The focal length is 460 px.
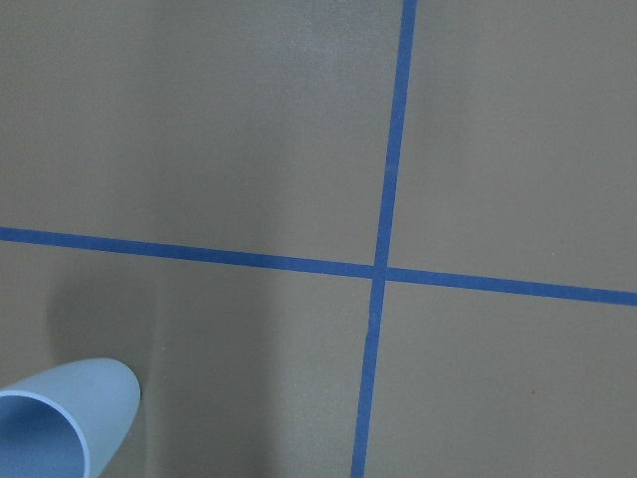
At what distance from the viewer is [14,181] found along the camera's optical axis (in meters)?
0.342

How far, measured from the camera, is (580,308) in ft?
1.139

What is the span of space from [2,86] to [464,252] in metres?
0.366

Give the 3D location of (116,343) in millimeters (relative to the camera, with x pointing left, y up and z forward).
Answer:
(153, -80, 347)

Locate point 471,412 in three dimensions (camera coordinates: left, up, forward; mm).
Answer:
(-116, -134, 350)

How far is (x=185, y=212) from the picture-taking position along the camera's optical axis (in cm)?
34.4

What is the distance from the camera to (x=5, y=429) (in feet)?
0.949

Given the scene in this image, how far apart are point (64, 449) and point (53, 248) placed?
0.143 m

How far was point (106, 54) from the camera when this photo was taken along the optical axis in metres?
0.340

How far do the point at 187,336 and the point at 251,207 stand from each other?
108 mm

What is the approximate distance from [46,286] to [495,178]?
347 mm

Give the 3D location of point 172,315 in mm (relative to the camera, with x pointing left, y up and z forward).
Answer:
(110, -59, 346)

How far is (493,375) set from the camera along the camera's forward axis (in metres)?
0.349

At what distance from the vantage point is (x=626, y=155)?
0.343 m

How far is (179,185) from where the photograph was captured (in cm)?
34.3

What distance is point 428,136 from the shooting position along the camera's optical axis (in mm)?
342

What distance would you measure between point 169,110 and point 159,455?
0.859ft

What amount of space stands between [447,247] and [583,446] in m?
0.187
